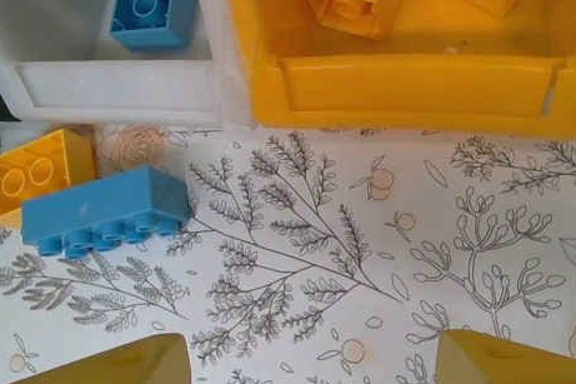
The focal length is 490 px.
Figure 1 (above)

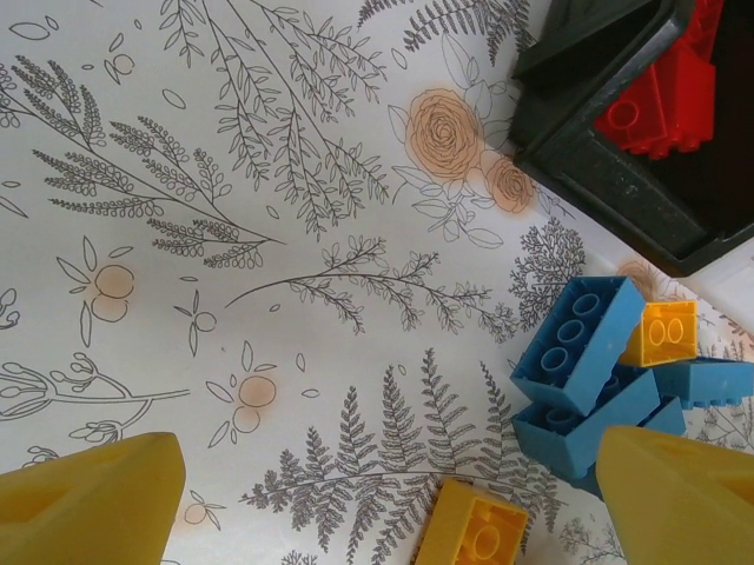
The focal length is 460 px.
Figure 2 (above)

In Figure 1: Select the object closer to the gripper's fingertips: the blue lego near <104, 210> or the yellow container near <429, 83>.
yellow container
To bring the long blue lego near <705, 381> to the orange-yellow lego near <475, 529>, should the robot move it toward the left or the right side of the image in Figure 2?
left
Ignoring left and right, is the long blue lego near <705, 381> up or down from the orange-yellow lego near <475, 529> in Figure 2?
up
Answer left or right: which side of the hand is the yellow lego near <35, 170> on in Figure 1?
left
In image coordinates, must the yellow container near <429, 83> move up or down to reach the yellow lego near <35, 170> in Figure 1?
down
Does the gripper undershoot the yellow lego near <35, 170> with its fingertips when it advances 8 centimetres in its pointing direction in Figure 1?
yes
